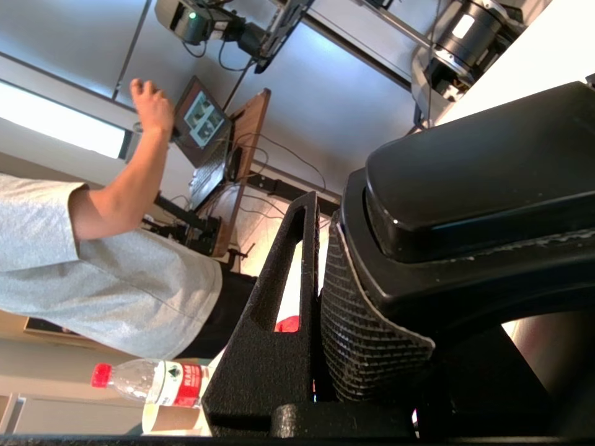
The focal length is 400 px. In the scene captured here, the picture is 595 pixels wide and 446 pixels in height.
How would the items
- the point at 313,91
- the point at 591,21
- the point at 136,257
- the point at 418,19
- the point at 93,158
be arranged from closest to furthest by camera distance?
the point at 591,21
the point at 136,257
the point at 418,19
the point at 313,91
the point at 93,158

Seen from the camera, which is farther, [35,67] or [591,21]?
[35,67]

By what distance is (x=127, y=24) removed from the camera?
4.439ft

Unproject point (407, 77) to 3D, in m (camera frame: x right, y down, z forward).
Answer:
(0.465, -0.608, 1.659)

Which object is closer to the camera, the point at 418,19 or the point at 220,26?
the point at 220,26

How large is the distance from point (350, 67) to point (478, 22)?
2.161ft

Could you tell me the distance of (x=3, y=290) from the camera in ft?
2.81

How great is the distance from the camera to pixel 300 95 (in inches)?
66.06

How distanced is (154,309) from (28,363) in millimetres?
1667

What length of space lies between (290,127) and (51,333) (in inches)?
68.26

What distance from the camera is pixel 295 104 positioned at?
1.71 meters

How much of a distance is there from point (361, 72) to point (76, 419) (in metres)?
2.06

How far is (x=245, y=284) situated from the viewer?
1174 mm

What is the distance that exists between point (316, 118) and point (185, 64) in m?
0.58

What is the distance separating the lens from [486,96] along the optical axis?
0.40 meters

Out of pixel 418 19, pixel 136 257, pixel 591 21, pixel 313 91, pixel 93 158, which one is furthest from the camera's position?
pixel 93 158

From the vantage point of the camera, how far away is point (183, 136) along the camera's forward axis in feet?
5.14

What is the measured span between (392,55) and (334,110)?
0.33m

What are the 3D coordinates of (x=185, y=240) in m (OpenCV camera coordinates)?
(-0.328, 0.052, 1.211)

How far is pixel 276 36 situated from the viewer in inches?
46.53

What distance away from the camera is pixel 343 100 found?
1703 mm

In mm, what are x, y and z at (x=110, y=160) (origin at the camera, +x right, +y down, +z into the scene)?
(-1700, -573, 3776)

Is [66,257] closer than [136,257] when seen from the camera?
Yes
